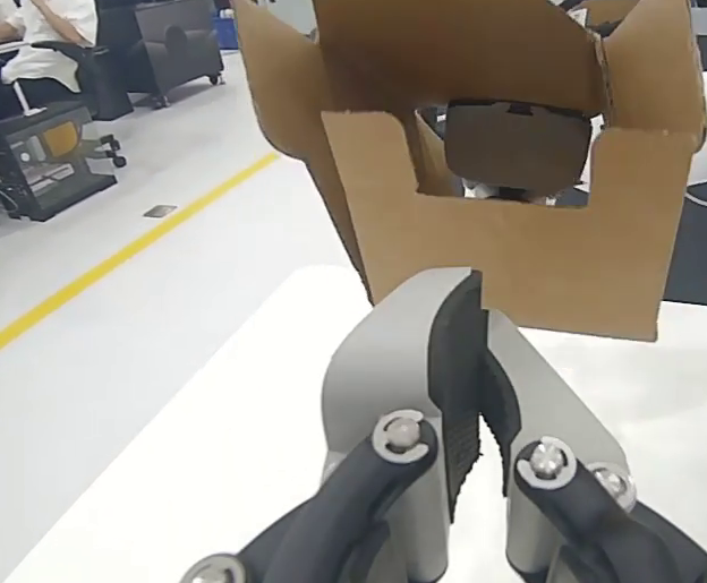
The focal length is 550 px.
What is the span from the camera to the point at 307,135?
150 millimetres

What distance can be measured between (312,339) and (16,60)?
303.7 centimetres

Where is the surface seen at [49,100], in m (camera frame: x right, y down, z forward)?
(-1.520, -0.964, 3.091)

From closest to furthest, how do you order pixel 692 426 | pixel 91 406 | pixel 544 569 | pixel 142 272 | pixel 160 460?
1. pixel 544 569
2. pixel 692 426
3. pixel 160 460
4. pixel 91 406
5. pixel 142 272

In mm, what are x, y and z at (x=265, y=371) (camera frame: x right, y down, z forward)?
(-99, 93, 651)

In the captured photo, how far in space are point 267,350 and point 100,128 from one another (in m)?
3.900

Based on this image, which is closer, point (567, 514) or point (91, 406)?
point (567, 514)

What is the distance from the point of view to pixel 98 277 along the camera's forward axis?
7.585 ft

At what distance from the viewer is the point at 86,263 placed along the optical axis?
2432 millimetres

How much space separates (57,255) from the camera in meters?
2.535

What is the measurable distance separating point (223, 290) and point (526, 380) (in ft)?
6.794

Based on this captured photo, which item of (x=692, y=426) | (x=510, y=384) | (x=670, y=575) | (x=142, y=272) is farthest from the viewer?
(x=142, y=272)

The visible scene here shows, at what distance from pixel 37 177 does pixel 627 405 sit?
2976mm

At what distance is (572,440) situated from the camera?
8.8cm

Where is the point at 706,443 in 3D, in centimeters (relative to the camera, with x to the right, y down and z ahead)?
(32.4, 14.1, 44.1)

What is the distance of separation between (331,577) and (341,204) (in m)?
0.104

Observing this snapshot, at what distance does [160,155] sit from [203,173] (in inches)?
18.67

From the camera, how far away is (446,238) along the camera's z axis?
0.147m

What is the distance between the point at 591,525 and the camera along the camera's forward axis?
7.1 cm

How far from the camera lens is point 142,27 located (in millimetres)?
4013

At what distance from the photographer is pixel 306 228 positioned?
244.9cm

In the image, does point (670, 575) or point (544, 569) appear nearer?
point (670, 575)

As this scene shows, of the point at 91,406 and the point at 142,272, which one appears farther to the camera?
the point at 142,272
